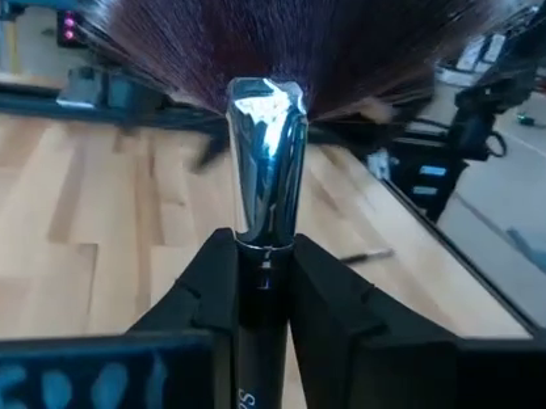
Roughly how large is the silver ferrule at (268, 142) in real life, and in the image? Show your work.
Physical span ≈ 3.5 cm
Edges: (264, 79), (276, 248)
Span in the image = √((276 − 264)² + (248 − 79)²) = 169 px
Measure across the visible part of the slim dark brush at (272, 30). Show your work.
Physical span ≈ 8.0 cm
Edges: (101, 30), (482, 30)
Span in the image = 482 − 101 = 381 px
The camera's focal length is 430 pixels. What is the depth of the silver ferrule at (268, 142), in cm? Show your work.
Depth = focal length × physical span ÷ span in the image = 430 × 3.5 ÷ 169 = 8.9 cm
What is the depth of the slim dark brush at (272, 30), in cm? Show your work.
Depth = focal length × physical span ÷ span in the image = 430 × 8.0 ÷ 381 = 9.0 cm
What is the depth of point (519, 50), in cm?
65.7
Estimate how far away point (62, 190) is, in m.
0.421
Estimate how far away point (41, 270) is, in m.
0.320
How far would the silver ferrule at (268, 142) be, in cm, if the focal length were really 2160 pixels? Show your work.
Depth = focal length × physical span ÷ span in the image = 2160 × 3.5 ÷ 169 = 44.7 cm
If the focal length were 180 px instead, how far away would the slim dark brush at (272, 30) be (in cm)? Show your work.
Depth = focal length × physical span ÷ span in the image = 180 × 8.0 ÷ 381 = 3.8 cm
